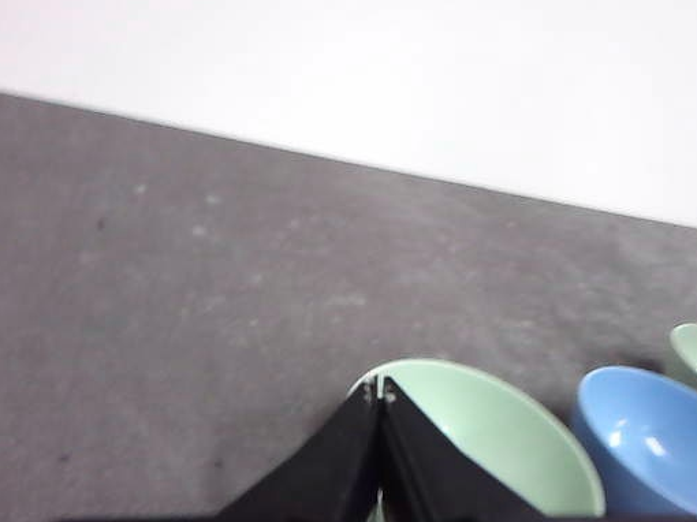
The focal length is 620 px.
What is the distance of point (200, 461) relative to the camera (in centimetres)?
32.9

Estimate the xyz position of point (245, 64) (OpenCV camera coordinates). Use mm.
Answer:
(-119, -227, 732)

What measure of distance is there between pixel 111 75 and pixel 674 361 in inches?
24.92

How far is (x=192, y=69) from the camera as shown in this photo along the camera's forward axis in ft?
2.358

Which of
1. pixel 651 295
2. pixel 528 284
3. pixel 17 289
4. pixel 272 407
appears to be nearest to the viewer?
pixel 272 407

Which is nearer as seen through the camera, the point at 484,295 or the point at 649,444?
the point at 649,444

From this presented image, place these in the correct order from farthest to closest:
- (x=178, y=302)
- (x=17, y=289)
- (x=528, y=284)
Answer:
1. (x=528, y=284)
2. (x=178, y=302)
3. (x=17, y=289)

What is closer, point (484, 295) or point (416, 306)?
point (416, 306)

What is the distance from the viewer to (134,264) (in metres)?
0.479

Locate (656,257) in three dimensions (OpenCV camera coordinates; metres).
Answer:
(0.451, -0.005, 0.893)

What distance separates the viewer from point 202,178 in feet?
2.168

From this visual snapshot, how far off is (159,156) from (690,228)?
3.023 ft

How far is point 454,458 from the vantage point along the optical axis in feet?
0.307

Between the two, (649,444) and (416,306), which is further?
(416,306)

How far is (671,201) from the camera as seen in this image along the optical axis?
40.43 inches

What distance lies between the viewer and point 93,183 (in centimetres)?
57.7

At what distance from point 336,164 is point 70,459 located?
1.932 feet

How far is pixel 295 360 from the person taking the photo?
0.428 metres

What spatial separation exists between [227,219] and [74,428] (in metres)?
0.294

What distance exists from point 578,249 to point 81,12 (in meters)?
0.651

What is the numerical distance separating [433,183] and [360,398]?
796 millimetres

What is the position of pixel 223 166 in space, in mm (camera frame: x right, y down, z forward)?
(-141, -107, 710)

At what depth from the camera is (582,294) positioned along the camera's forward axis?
686 millimetres
